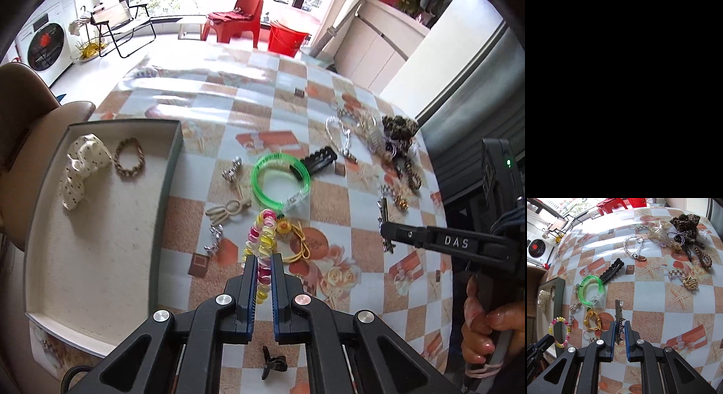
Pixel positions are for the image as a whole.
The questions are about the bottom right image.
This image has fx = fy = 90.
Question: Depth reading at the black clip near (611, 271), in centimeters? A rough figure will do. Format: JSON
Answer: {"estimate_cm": 22}

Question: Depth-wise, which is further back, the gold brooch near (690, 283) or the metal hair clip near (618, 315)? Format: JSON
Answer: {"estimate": "gold brooch"}

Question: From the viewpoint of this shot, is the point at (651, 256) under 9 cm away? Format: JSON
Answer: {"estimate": false}

